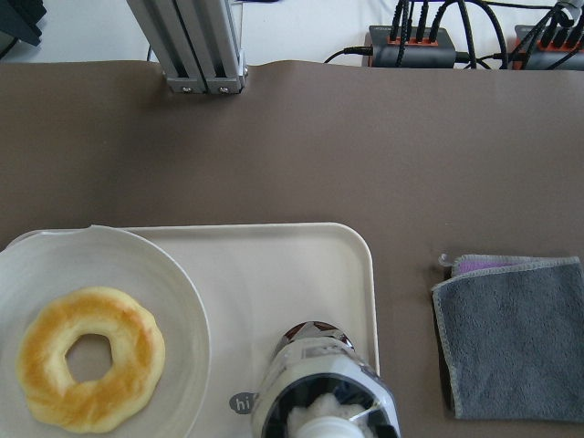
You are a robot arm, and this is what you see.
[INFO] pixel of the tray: <301, 265>
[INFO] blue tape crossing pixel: no blue tape crossing in this image
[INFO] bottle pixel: <324, 393>
